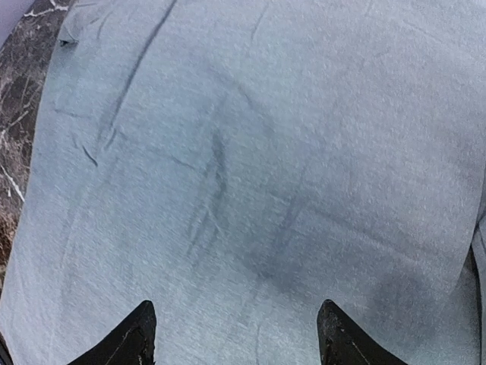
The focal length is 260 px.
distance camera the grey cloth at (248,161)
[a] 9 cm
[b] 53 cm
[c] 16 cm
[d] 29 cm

[c] 16 cm

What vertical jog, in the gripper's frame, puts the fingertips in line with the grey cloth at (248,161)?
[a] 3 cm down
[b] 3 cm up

[b] 3 cm up

